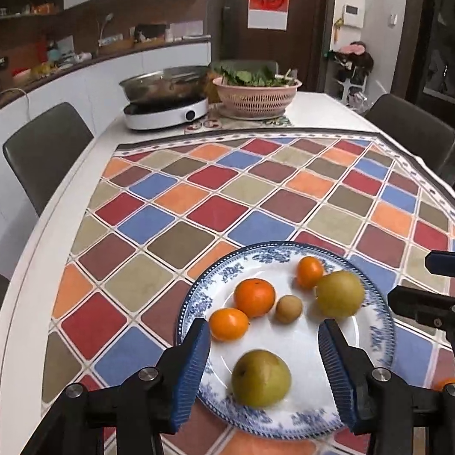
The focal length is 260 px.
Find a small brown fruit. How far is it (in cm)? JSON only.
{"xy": [289, 308], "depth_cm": 24.7}
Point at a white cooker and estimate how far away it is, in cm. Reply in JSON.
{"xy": [166, 110], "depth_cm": 54.6}
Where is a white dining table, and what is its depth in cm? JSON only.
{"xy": [66, 206], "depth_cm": 37.9}
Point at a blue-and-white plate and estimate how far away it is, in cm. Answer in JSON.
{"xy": [378, 335], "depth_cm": 24.1}
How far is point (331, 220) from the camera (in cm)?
37.2
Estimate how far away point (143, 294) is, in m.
0.27
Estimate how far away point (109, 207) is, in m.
0.38
